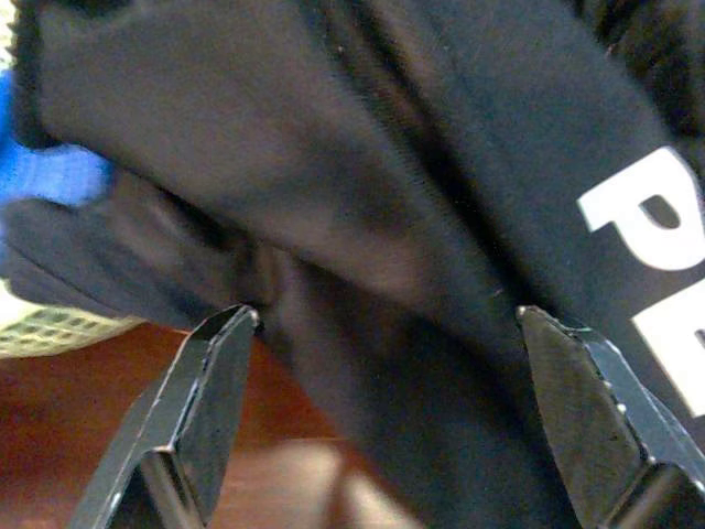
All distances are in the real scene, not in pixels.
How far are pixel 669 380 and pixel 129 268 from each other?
0.430 feet

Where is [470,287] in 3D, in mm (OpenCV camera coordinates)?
(24, 5, 94)

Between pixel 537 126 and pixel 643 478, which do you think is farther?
pixel 537 126

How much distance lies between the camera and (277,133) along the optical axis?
0.268 ft

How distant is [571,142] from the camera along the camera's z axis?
104 mm

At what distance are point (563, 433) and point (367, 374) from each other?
0.05m

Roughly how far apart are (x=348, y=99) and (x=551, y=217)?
0.177ft

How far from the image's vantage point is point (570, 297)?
0.10 m

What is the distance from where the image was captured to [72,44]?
0.257 feet

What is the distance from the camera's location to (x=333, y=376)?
0.401 feet

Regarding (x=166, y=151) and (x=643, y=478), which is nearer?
(x=643, y=478)

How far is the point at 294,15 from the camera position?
81mm

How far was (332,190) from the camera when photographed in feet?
0.28

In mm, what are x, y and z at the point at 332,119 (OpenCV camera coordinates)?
(-4, -26, 80)

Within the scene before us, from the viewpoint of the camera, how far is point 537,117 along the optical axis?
0.10 meters

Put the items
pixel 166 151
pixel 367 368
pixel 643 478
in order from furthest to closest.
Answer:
pixel 367 368 → pixel 166 151 → pixel 643 478

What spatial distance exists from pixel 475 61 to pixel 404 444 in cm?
9.7

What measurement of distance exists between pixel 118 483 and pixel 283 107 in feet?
0.20

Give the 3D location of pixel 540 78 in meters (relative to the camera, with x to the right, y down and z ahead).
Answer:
(0.041, -0.041, 0.099)

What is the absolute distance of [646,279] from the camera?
10.7 centimetres

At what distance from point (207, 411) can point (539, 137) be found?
88 millimetres

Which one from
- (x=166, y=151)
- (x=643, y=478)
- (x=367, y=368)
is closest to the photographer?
(x=643, y=478)
